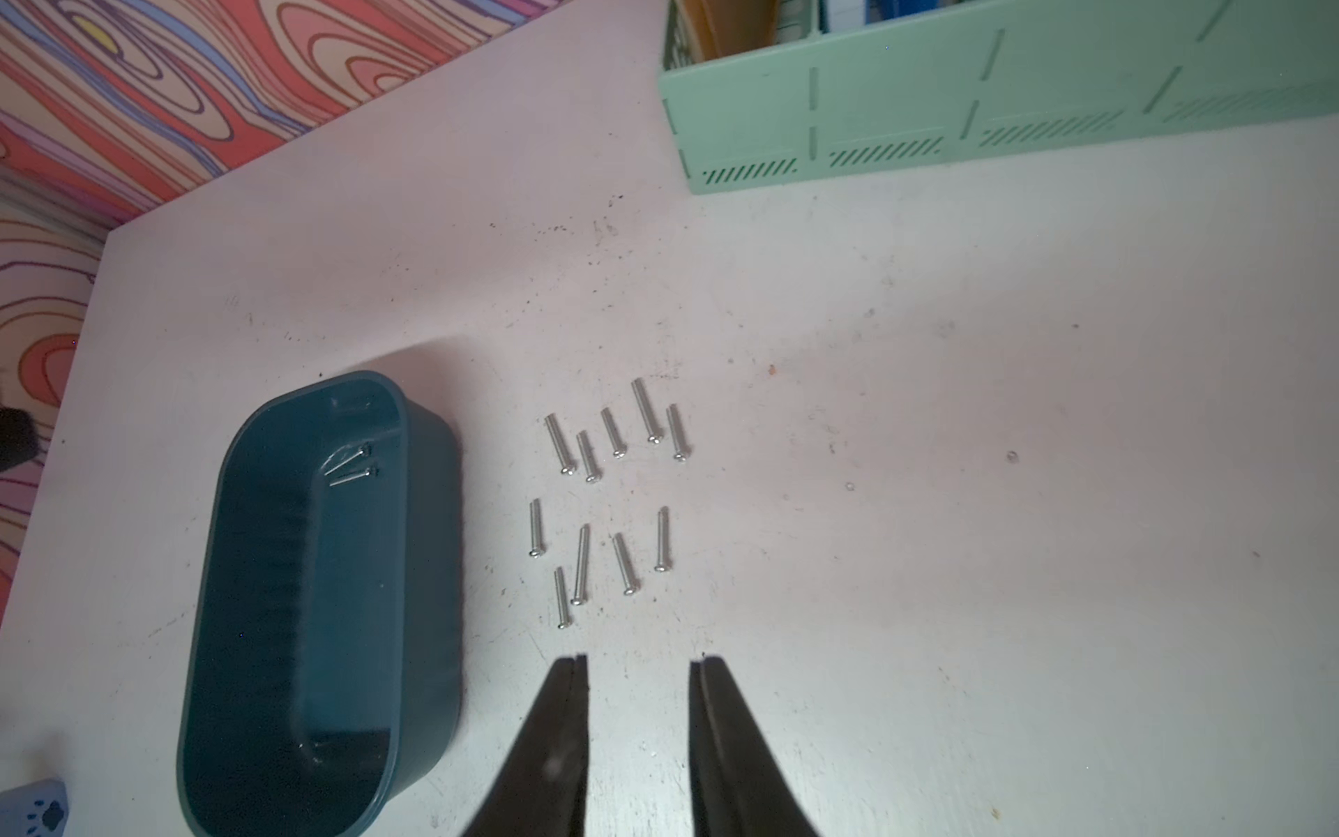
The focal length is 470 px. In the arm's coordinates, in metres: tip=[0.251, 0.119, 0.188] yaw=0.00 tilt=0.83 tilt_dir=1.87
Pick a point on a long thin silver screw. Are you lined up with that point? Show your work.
Long thin silver screw: pixel (639, 388)
Going straight down, the gripper lands at: (754, 621)
Gap right in the picture: about -0.068 m
Gap up in the picture: about 0.133 m
Picture right, in the arm's axes = (cos(yaw), sin(yaw)) = (cos(0.00), sin(0.00)) = (1.000, 0.000)
Picture up, in the arm's axes = (-sin(yaw), cos(yaw)) = (0.000, 1.000)
Move = gap right * picture right + gap up * picture up = -0.068 * (1.000, 0.000) + 0.133 * (0.000, 1.000) = (-0.068, 0.133) m
New position = tip + move = (0.251, 0.119) + (-0.068, 0.133) = (0.183, 0.252) m
Length of the move = sqrt((-0.068)^2 + 0.133^2) = 0.149 m
Lined up (within 0.02 m)? 0.149 >= 0.02, so no
